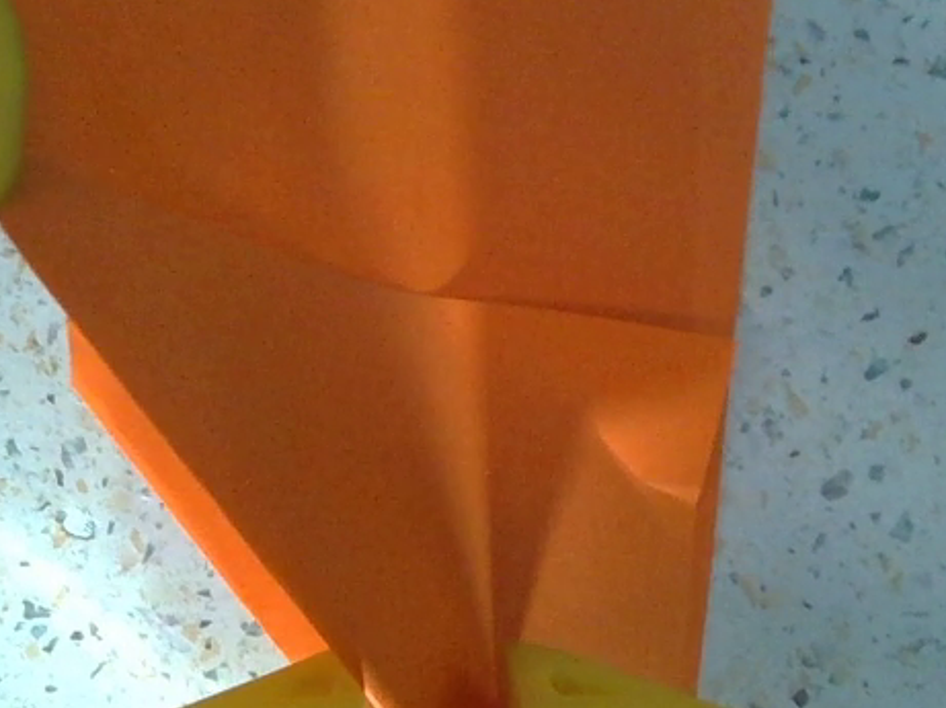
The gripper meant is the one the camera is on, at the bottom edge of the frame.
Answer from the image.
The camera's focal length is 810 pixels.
Looking at the wrist camera feed, what's the up/down separation between the orange paper at [378, 206] and the gripper's pointing line? Tell me briefly.
Approximately 0.046 m up.

What's the along-axis gap between the gripper tips and the orange paper at [378, 206]? Tell me briefly.
Close to 0.039 m.

To get my fingers lined up with the orange paper at [378, 206], which way and how far do I move sideways? Answer in a sentence.
It's 0.008 m to the left.

